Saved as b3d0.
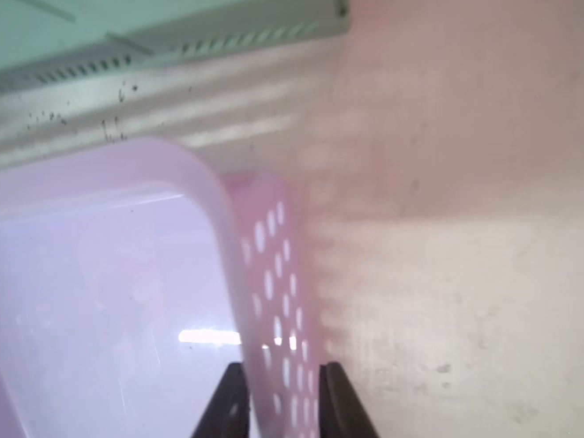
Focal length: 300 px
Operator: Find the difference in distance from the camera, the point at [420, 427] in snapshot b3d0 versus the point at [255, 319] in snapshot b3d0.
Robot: About 6.2 cm.
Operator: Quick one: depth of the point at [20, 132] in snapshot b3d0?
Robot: About 17.1 cm.
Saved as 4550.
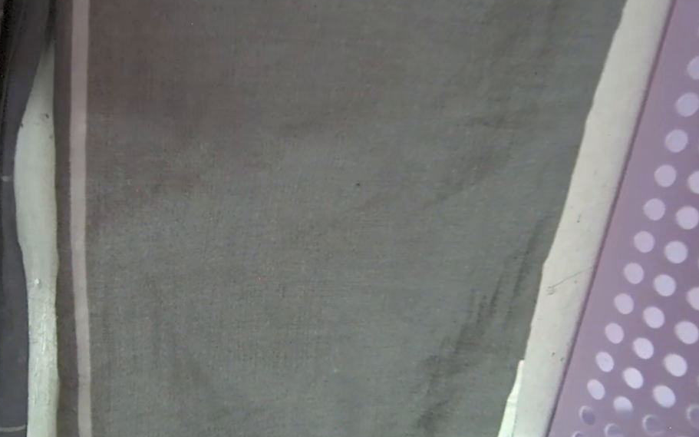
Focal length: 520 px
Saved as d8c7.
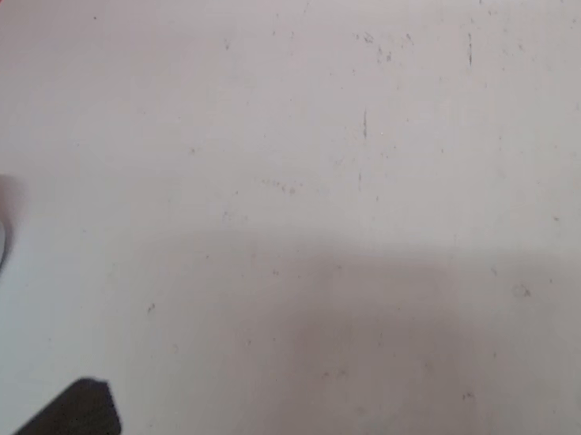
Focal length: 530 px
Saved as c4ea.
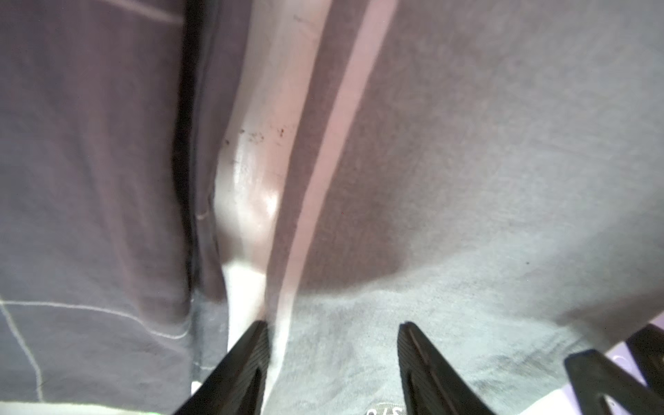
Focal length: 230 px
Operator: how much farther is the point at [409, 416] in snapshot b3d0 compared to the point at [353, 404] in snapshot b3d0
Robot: About 8.3 cm.
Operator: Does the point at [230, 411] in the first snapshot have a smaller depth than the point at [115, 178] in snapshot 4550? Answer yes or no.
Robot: Yes.
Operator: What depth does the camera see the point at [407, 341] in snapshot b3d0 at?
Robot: About 14.9 cm.
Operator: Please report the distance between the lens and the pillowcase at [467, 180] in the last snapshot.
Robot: About 8.5 cm.
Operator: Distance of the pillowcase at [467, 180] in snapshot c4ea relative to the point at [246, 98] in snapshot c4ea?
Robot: About 8.0 cm.
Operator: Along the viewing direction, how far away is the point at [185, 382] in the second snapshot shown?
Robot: About 18.8 cm.
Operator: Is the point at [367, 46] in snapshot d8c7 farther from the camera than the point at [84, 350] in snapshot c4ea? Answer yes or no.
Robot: Yes.
